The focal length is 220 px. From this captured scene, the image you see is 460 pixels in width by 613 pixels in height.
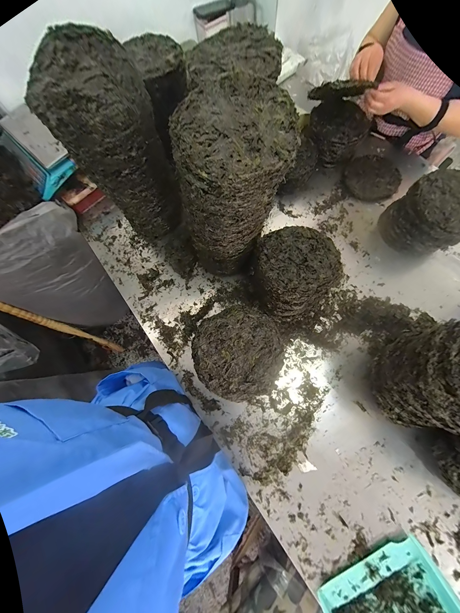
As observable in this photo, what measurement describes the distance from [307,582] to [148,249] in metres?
1.006

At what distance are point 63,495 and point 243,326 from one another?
368mm

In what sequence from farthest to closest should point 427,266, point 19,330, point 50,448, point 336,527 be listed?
point 19,330 > point 427,266 > point 336,527 > point 50,448

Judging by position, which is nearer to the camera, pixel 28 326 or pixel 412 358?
pixel 412 358

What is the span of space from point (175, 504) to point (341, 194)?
0.960m

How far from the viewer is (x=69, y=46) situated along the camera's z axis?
1.299 ft

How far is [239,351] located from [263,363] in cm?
5.7

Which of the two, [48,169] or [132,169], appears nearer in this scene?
[132,169]

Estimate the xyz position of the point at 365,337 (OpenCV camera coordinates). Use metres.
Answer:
(0.404, 0.092, 0.643)

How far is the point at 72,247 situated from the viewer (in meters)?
0.808

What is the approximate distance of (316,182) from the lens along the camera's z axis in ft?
2.703

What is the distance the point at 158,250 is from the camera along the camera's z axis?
76.7 centimetres

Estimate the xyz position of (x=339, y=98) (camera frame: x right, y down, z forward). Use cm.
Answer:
(37.8, -71.4, 74.4)

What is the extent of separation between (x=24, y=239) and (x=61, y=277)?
22.5cm

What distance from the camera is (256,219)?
1.523 ft

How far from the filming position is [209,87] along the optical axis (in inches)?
14.34

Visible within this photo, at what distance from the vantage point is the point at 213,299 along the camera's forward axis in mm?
704

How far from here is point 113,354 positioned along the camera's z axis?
139.3cm

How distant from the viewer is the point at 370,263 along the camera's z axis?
27.96 inches

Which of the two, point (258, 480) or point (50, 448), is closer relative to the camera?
point (50, 448)

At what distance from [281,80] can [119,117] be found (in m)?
0.995

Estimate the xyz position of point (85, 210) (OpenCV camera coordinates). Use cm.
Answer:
(-55.3, -36.6, 82.9)

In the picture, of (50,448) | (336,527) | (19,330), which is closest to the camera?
(50,448)
